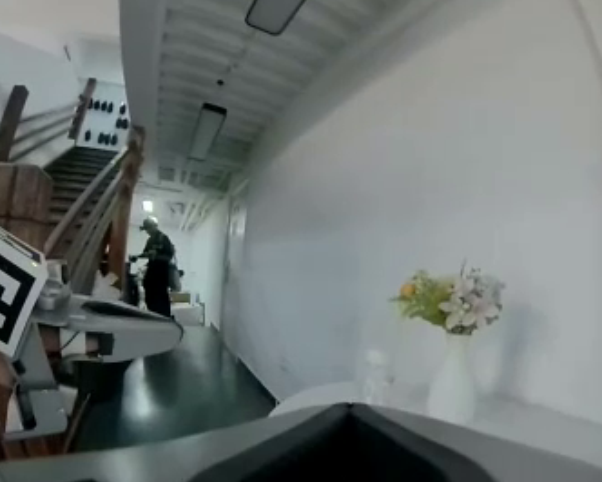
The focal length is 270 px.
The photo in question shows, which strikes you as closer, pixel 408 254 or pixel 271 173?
pixel 408 254

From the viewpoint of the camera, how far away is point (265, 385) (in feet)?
6.877

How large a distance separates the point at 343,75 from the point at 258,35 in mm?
662

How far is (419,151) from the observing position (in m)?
0.967

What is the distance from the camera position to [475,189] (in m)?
0.730

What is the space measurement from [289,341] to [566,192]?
5.562ft

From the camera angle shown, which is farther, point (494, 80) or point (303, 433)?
point (494, 80)

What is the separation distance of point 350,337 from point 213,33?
2103mm

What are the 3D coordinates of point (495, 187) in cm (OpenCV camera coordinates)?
(55.8, -17.2, 67.0)

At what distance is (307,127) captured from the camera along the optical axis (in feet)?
6.426

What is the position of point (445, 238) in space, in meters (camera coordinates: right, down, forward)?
(0.467, -0.017, 0.814)

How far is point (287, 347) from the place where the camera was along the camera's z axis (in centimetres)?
179.5

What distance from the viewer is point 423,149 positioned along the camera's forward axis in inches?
37.39

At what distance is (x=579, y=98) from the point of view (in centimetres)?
45.4

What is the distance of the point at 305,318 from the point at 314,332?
0.138m

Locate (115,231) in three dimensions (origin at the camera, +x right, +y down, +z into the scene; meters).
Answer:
(-1.759, -0.125, 2.451)

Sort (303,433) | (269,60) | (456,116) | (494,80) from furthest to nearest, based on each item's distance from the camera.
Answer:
(269,60), (456,116), (494,80), (303,433)

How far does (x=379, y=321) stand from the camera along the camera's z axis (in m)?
1.037

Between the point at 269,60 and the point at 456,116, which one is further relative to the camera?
the point at 269,60

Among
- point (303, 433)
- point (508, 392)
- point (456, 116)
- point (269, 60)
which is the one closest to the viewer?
point (303, 433)

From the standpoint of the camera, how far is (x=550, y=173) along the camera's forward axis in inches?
20.69

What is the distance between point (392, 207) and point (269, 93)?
184.4 centimetres

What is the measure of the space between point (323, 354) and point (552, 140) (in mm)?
1346
